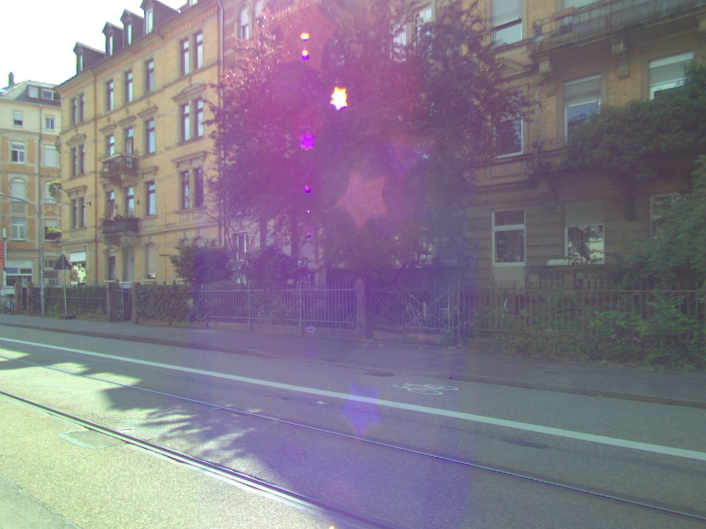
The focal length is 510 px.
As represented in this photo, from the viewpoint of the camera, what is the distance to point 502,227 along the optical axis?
17223mm

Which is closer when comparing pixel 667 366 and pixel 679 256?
pixel 667 366

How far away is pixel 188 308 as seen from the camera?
56.7 feet

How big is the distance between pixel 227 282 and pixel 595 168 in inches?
545

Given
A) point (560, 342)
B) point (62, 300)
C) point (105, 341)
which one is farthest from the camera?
point (62, 300)

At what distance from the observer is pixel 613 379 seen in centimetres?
792

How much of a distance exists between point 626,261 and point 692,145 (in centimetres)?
291

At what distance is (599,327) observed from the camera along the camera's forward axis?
1072 cm

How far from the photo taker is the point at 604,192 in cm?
1544

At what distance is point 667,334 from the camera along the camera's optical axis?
931 centimetres

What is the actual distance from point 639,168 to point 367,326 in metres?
7.67

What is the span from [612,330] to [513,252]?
317 inches

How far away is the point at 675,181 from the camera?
1446cm

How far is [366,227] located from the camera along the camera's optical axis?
11437 millimetres

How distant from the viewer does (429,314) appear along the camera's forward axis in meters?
14.5

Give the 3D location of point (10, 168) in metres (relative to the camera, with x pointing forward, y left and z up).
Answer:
(48.14, 34.08, 9.33)

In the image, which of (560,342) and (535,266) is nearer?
(560,342)

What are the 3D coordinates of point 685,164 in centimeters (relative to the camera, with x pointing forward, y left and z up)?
(1433, -860, 252)

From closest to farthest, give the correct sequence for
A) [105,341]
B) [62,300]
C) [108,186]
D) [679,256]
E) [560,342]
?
[560,342] → [679,256] → [105,341] → [62,300] → [108,186]

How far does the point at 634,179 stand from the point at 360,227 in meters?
7.79

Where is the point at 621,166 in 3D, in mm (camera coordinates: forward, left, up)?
(13474, -6606, 2344)

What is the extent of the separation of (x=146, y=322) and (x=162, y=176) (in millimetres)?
12630

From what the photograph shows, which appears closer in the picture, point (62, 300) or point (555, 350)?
point (555, 350)
